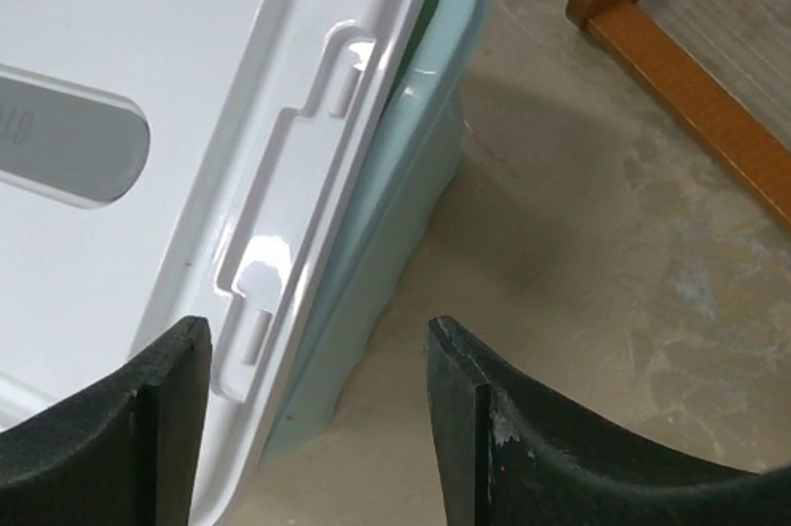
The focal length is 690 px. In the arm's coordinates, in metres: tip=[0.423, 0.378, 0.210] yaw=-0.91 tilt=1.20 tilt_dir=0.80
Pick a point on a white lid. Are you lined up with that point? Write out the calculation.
White lid: at (168, 0)
Going straight down, the gripper lands at: (359, 349)
Offset right in the picture: about -0.059 m
Offset up in the picture: about 0.114 m
Picture right, in the arm's axes = (cos(yaw), sin(yaw)) = (cos(-0.91), sin(-0.91)) = (0.614, -0.790)
Picture up, in the arm's axes = (-sin(yaw), cos(yaw)) = (0.790, 0.614)
Move = offset right * picture right + offset up * picture up = -0.059 * (0.614, -0.790) + 0.114 * (0.790, 0.614) = (0.054, 0.117) m
Target = tip + move = (0.423, 0.378) + (0.054, 0.117) = (0.477, 0.495) m
Distance to move = sqrt(0.054^2 + 0.117^2) = 0.129 m
Lined up (within 0.02 m)? 0.129 >= 0.02, so no
